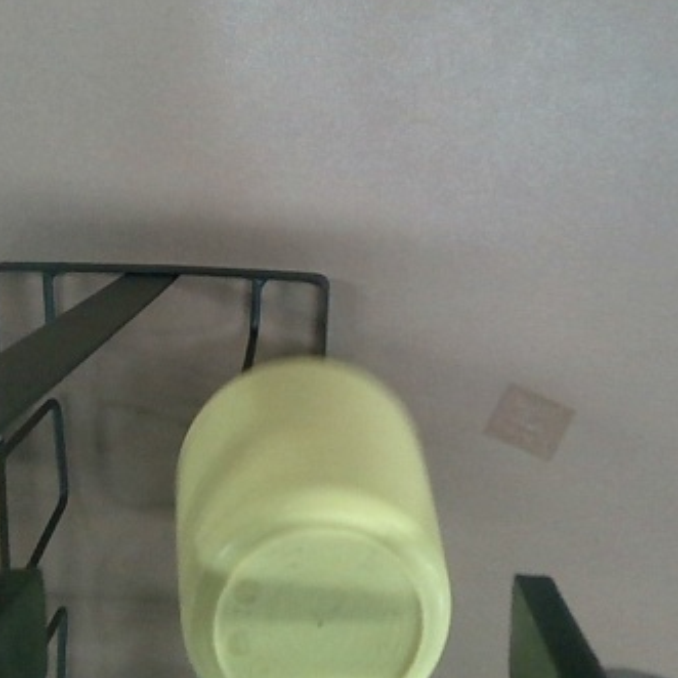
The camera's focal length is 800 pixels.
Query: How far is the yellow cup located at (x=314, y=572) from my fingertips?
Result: 0.011 m
